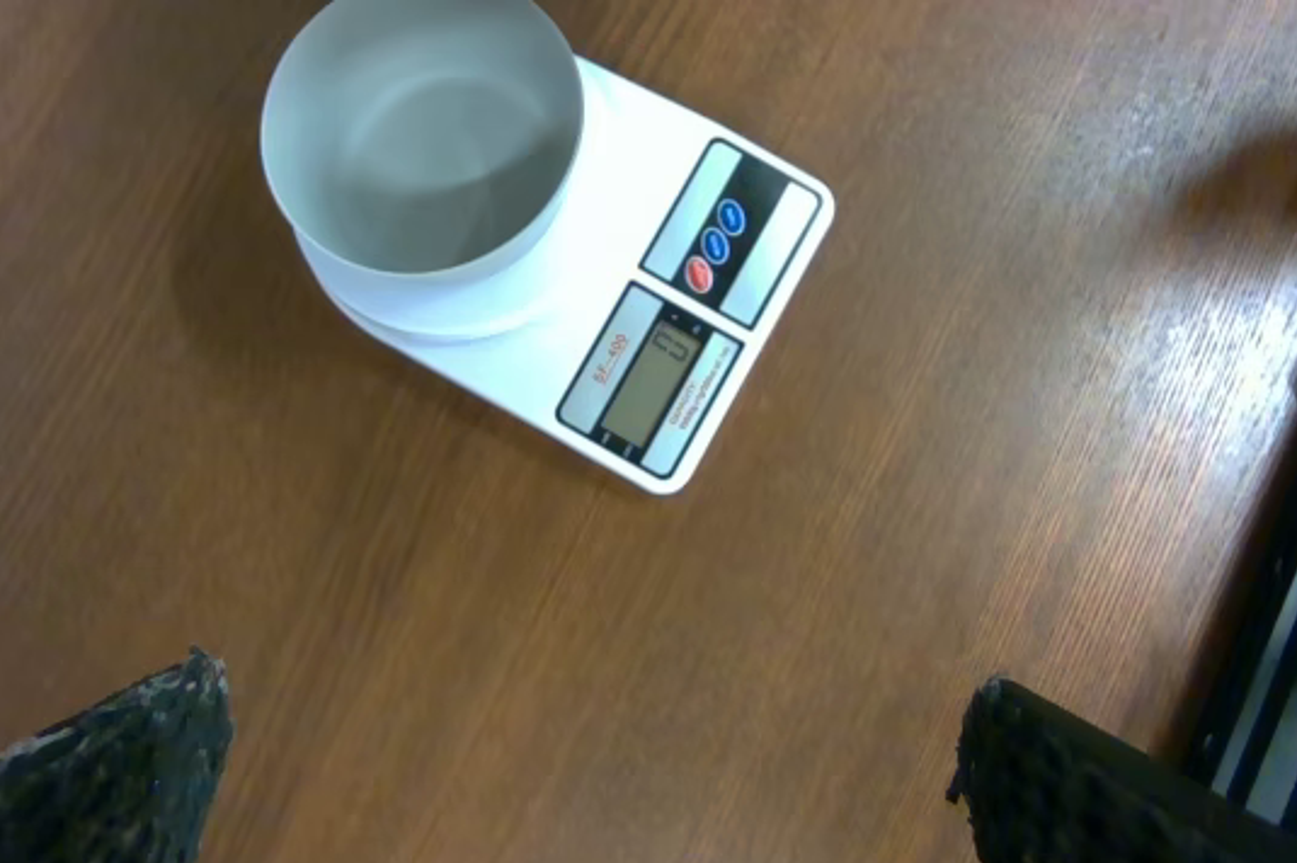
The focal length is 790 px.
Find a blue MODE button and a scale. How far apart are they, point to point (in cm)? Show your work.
Blue MODE button: pixel (733, 216), depth ≈ 33.8 cm
Scale: pixel (602, 340), depth ≈ 33.2 cm
Difference in the image plane ≈ 7.8 cm
Depth difference = 33.8 - 33.2 = 0.6 cm
Total distance = √(difference in the image plane² + depth difference²) = √(7.8² + 0.6²) = 7.8 cm
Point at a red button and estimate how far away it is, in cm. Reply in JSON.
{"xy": [699, 275], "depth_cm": 33.6}
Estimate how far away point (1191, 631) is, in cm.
32.0
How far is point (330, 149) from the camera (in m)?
0.319
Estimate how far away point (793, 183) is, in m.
0.340
